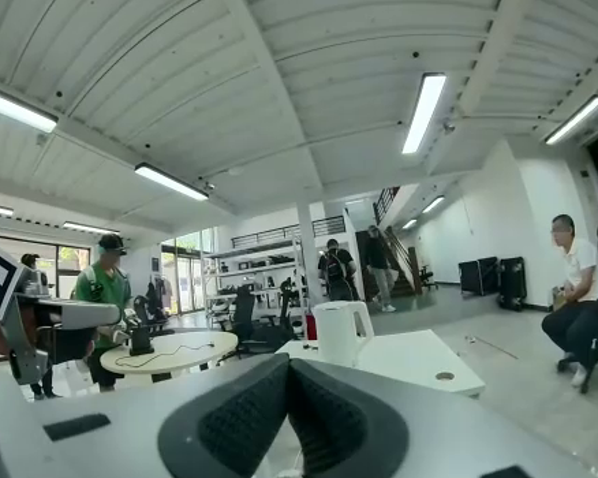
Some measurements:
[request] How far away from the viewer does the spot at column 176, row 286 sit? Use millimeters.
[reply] 4976 millimeters
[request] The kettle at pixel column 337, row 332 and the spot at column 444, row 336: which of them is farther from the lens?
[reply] the spot at column 444, row 336
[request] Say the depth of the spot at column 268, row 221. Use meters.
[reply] 5.286 meters
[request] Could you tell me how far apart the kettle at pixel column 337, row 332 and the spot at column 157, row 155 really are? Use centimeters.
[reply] 275.7 centimeters
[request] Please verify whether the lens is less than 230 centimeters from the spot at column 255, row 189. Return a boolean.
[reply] false
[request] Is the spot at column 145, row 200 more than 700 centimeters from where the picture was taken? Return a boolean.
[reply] false
